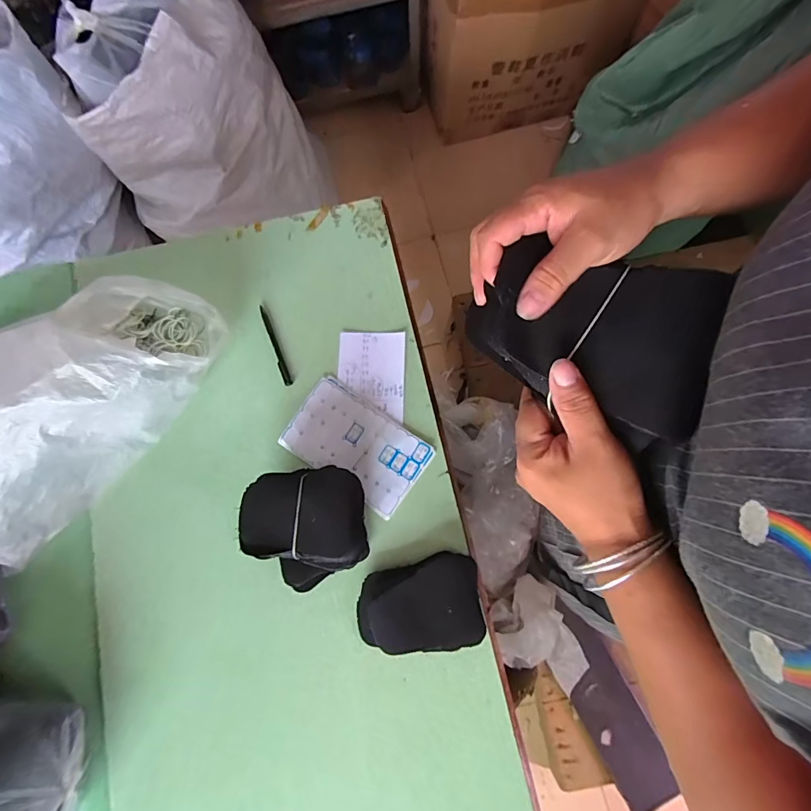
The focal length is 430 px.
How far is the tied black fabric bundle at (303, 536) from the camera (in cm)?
56.1
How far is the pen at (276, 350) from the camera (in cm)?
67.7
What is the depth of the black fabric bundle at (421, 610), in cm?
57.0
